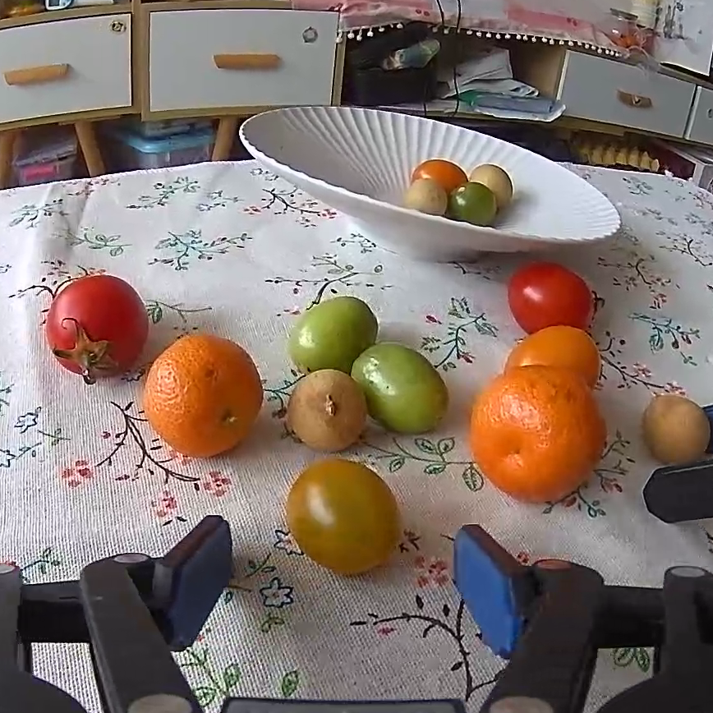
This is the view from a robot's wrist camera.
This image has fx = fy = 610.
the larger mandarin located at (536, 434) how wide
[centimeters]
It's about 4.1 centimeters across.
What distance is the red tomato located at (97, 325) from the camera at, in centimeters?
Maybe 19.8 centimeters.
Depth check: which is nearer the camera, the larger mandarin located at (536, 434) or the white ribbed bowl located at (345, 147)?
The larger mandarin is nearer the lens.
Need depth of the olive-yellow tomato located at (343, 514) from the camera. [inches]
Roughly 5.9 inches.
